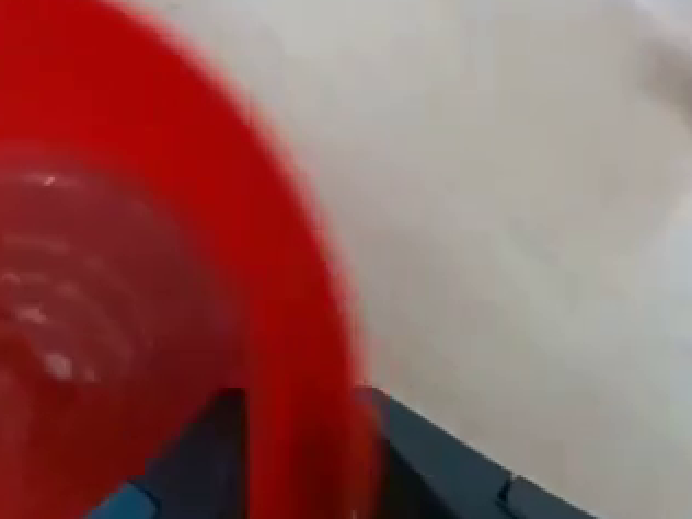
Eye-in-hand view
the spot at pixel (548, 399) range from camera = 0.126 metres
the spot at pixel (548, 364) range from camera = 0.127 metres
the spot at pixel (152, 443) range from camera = 0.120 metres
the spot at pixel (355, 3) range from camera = 0.132 metres
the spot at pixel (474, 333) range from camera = 0.127 metres
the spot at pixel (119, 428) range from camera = 0.120 metres
